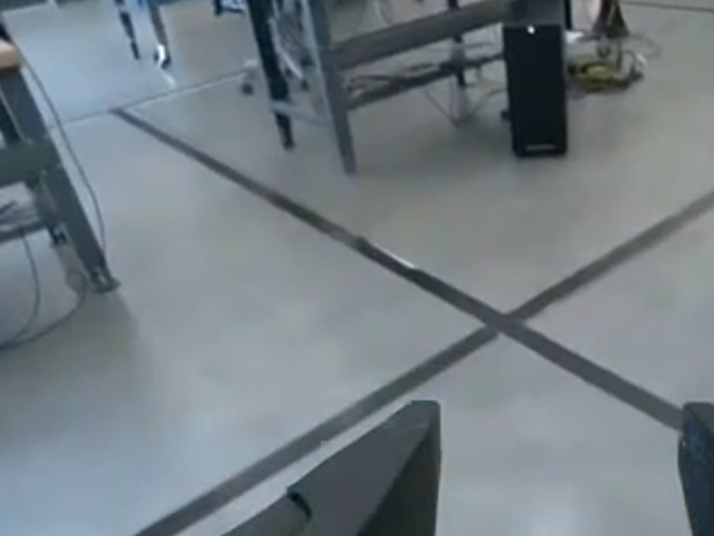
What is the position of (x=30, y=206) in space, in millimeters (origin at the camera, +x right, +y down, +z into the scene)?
(-1175, -217, 3006)

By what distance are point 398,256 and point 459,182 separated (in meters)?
0.635

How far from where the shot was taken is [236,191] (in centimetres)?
334.7

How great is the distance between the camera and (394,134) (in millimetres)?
3688

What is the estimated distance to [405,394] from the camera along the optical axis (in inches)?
74.84

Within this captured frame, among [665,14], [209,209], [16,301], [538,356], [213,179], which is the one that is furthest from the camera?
[665,14]

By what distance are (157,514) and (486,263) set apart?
1.255m

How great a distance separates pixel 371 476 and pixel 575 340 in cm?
199.4

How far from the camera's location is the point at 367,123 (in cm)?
390.4

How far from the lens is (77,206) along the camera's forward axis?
266.5 cm

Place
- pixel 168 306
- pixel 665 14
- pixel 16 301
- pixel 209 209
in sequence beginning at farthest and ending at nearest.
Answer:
pixel 665 14
pixel 209 209
pixel 16 301
pixel 168 306

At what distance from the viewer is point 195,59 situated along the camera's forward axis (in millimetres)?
5072

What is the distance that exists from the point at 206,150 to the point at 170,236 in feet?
3.128

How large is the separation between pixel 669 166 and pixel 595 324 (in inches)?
44.68

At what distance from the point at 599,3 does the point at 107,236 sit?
304.3 centimetres

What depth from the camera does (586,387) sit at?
5.859 ft

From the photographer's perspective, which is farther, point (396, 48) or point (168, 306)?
point (396, 48)

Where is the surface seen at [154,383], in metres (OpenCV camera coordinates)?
(-0.543, 0.322, 2.155)

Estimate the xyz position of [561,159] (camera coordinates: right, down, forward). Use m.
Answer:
(0.876, -0.468, 3.068)

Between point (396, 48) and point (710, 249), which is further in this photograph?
point (396, 48)

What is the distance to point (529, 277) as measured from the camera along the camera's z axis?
2.289 m

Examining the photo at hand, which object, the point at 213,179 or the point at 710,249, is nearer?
the point at 710,249

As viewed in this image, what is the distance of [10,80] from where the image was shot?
8.145ft
